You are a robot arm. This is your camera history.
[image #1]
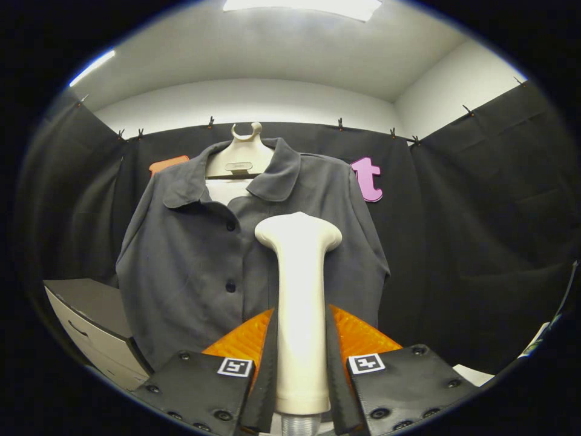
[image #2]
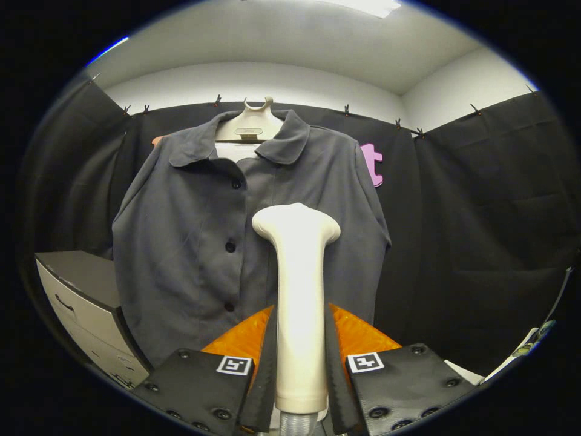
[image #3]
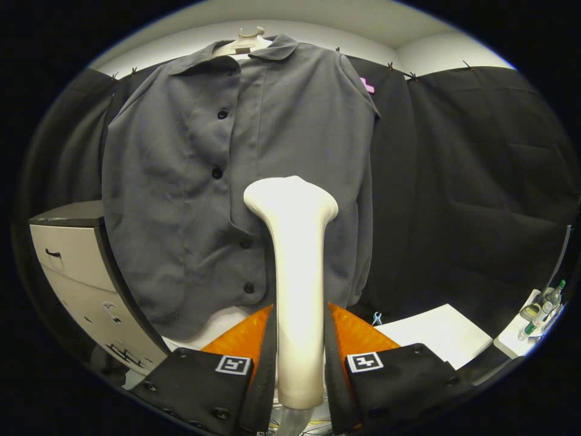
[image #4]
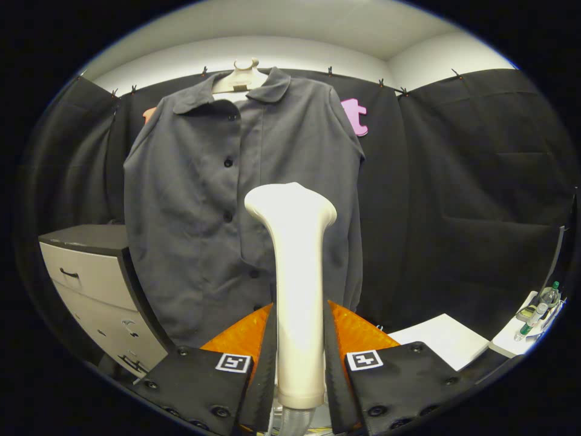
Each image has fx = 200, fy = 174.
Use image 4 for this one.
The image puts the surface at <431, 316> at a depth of 82 cm.
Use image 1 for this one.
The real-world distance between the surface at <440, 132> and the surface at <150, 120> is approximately 230 cm.
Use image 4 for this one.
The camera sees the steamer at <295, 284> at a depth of 12 cm.
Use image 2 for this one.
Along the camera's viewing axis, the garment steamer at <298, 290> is 12 cm out.
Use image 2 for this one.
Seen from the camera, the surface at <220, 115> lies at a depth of 32 cm.
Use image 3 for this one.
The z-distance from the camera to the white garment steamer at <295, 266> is 13 cm.
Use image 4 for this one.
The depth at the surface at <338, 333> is 9 cm.
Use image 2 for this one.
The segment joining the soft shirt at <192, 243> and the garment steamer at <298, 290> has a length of 20 cm.
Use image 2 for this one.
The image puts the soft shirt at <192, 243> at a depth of 26 cm.
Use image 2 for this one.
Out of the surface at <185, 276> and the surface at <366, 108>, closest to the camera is the surface at <185, 276>.
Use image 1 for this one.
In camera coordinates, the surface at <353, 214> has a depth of 29 cm.
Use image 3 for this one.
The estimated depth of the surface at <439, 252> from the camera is 83 cm.
